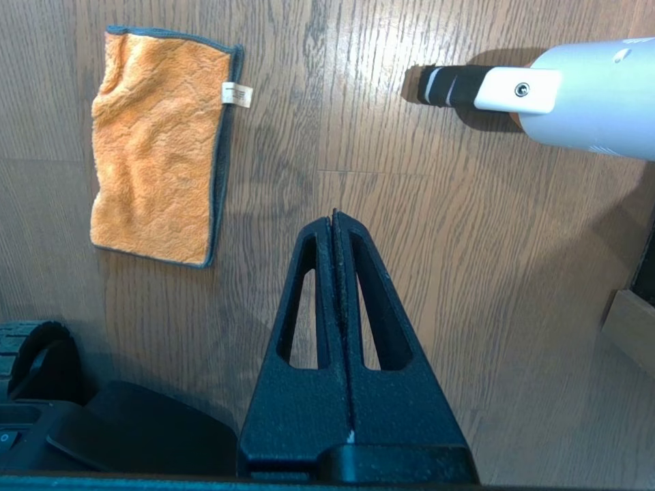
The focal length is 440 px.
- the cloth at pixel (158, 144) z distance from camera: 0.443 meters
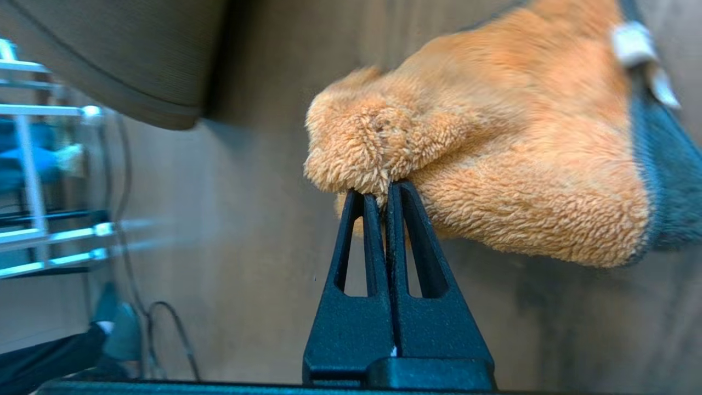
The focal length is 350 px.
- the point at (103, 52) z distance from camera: 0.265 meters
